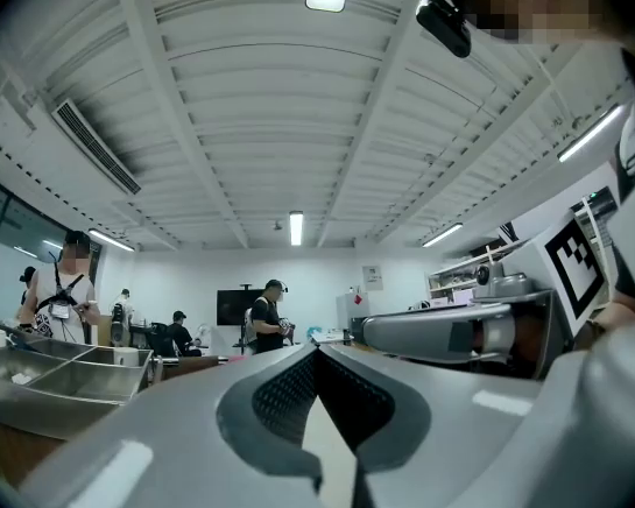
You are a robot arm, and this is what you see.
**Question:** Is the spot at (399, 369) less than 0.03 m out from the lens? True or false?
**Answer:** false

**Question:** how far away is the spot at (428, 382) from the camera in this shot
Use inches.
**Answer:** Around 2.2 in.

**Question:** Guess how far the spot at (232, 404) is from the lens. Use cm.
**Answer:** Looks like 4.5 cm.

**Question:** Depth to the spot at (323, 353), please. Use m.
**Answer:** It's about 0.094 m away.

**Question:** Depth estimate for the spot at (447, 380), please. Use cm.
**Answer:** Estimated at 5.5 cm.

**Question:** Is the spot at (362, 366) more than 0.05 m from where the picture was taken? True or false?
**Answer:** true

